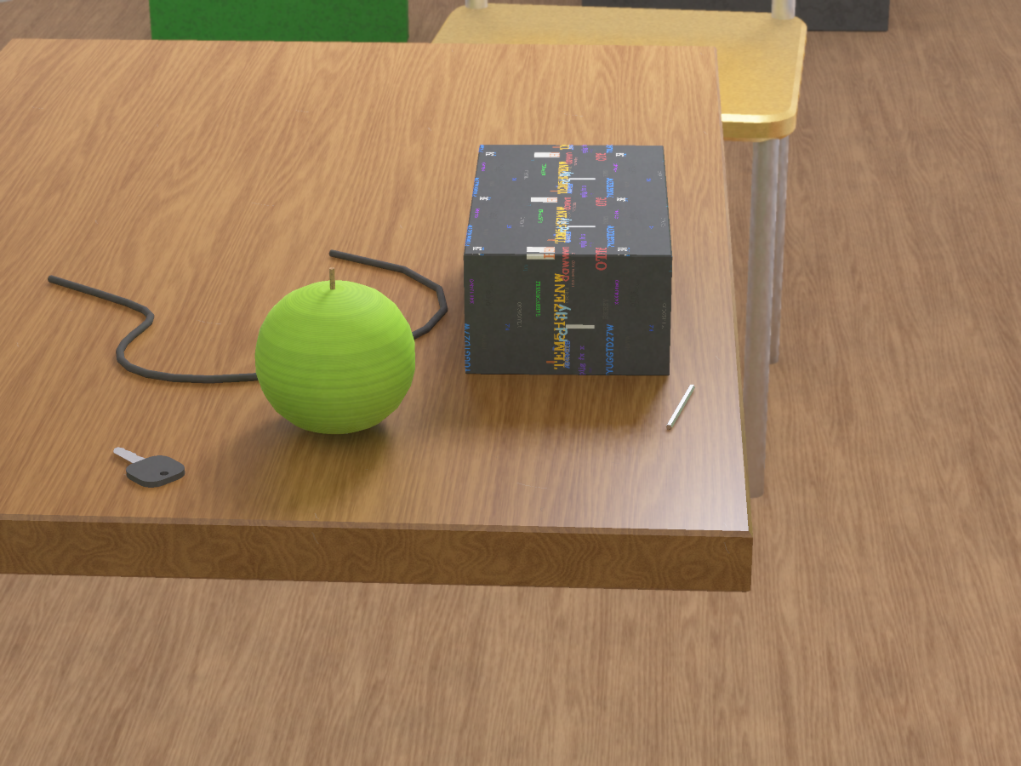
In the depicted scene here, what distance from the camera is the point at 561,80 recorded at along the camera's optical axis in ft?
5.150

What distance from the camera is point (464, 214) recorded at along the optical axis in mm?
1333

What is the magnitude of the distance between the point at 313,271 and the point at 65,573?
0.299m

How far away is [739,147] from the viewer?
3.774m

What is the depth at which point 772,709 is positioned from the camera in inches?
87.98

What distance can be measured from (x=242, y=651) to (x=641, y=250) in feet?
4.348

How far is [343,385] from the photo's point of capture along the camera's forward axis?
1028 mm

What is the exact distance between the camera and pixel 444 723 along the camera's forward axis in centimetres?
221.6

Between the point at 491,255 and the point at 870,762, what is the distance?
118.3 centimetres

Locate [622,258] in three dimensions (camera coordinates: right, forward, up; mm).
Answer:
(54, 1098, 60)

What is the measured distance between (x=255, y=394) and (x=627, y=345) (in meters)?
0.182

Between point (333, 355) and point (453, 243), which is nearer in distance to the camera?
point (333, 355)

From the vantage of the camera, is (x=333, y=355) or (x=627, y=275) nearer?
(x=333, y=355)

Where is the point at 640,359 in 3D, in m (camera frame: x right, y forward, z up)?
(0.063, 1.120, 0.011)

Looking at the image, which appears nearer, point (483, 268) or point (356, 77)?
point (483, 268)

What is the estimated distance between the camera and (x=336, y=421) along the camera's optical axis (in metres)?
1.041

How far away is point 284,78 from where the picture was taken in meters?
1.577
